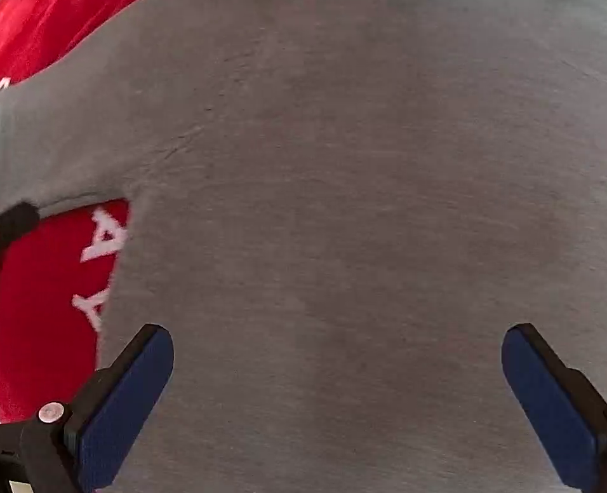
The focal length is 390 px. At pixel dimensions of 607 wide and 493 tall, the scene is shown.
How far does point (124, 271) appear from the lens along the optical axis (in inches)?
7.03

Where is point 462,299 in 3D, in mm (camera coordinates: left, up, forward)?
(-61, -21, 142)

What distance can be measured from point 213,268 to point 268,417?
67mm

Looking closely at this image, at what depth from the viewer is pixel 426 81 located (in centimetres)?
14.7

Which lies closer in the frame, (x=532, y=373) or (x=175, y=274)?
(x=532, y=373)

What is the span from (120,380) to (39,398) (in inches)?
6.90

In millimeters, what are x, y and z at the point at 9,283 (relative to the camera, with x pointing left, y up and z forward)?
(190, -28, 201)

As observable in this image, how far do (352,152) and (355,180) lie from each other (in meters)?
0.012

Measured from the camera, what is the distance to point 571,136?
0.435ft

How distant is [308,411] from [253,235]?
75 millimetres

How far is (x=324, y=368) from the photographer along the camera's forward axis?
150 millimetres

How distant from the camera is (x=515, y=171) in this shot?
0.453ft

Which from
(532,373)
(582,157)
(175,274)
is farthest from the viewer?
(175,274)

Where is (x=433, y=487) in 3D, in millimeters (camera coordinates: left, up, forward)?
(-52, -103, 137)

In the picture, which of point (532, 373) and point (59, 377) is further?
point (59, 377)

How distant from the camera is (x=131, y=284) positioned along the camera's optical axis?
17.7cm

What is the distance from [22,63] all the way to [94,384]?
0.371 metres

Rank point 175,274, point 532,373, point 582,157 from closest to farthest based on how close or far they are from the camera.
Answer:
point 532,373 < point 582,157 < point 175,274

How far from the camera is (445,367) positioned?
142 millimetres

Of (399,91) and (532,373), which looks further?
(399,91)

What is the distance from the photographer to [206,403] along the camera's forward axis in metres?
0.163

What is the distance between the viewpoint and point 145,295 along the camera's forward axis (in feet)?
0.571

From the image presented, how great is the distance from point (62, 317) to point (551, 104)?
10.32 inches
